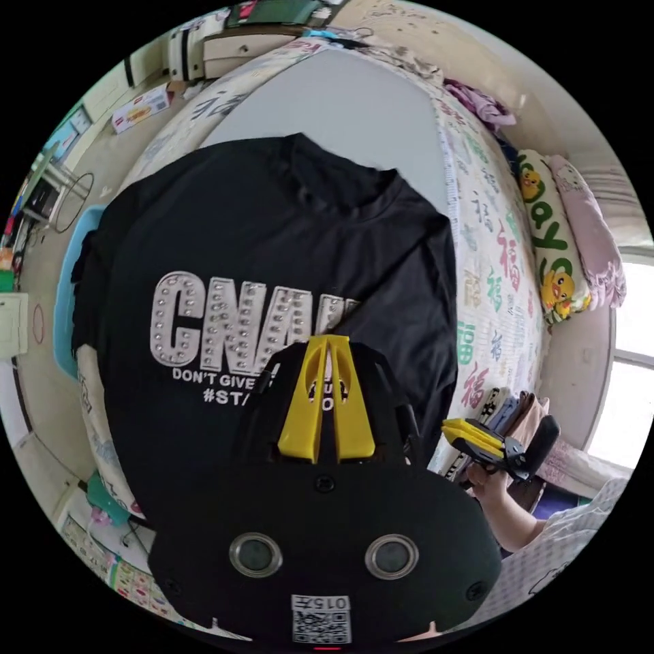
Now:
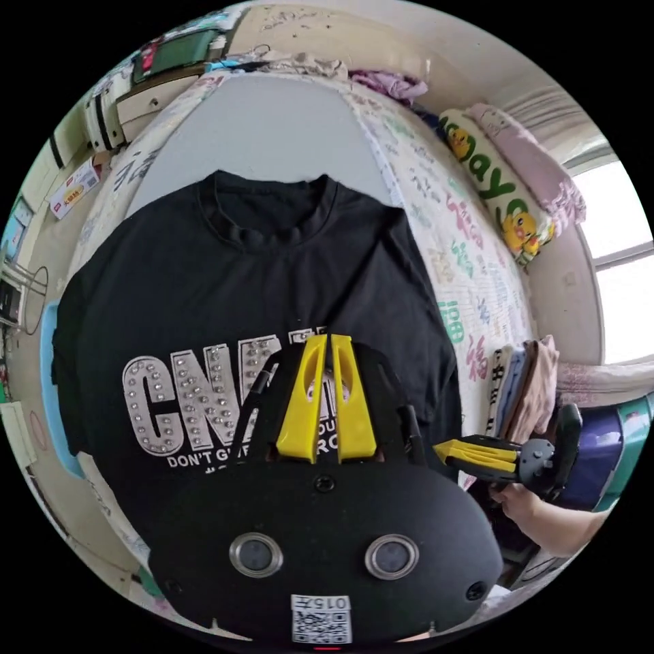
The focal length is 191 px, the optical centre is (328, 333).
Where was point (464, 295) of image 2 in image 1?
[484, 324]
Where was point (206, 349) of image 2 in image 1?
[245, 284]
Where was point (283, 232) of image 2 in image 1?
[343, 207]
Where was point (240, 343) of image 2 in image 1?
[278, 288]
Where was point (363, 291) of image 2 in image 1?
[396, 283]
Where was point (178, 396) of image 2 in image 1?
[205, 316]
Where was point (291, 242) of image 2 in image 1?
[348, 218]
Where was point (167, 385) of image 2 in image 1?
[199, 304]
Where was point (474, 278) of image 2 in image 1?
[499, 314]
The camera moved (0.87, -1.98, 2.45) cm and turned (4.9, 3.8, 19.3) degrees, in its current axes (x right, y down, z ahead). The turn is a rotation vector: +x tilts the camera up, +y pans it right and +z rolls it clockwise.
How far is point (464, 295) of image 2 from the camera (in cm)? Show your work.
Same point in image 1: (484, 324)
Lens distortion: too large to triangulate
Depth ≈ 39.6 cm
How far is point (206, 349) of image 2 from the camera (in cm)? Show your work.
Same point in image 1: (245, 284)
Lens distortion: too large to triangulate
Depth ≈ 18.0 cm
